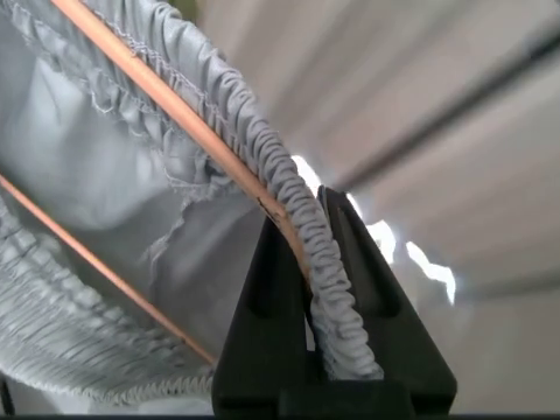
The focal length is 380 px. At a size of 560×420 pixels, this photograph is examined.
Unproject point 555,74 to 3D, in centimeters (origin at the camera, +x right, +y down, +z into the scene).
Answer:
(67.4, -33.2, 91.4)

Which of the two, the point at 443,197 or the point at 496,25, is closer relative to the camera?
the point at 496,25

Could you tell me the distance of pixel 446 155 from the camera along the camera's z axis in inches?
48.41

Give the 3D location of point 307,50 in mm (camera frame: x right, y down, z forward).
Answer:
(79, -471, 1108)

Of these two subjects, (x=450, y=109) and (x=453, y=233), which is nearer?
(x=450, y=109)

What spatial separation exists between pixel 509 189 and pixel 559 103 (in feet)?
1.117

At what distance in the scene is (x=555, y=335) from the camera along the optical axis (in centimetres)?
121.5

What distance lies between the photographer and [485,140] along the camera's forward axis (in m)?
1.133

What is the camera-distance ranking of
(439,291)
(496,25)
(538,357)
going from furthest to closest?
(439,291), (538,357), (496,25)

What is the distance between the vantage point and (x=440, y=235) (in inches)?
61.01

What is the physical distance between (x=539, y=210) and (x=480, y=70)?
1.878 ft

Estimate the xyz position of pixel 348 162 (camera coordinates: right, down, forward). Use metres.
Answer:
(0.258, -0.181, 1.439)

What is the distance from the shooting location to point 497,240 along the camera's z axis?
1449mm

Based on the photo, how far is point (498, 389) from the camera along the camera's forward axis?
125.1 cm

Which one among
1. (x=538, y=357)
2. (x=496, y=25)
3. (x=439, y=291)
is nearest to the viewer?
(x=496, y=25)

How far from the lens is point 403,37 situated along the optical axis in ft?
3.216

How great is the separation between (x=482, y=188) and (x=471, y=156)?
0.475 ft

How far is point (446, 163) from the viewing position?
1.255m

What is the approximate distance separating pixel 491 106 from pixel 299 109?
0.584 metres

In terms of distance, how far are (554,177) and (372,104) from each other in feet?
1.944

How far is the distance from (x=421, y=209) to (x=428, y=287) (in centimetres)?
47.7

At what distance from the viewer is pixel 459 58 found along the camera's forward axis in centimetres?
97.2

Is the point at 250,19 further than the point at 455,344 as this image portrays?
No
